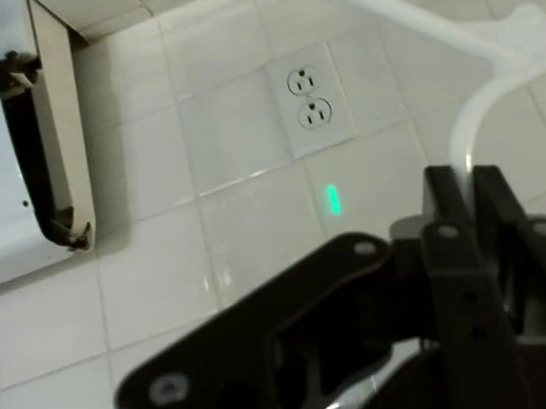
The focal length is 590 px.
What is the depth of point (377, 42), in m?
0.641
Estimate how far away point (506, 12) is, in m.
0.620
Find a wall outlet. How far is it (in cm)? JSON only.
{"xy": [303, 73], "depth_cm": 64.5}
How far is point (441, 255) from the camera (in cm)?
11.8
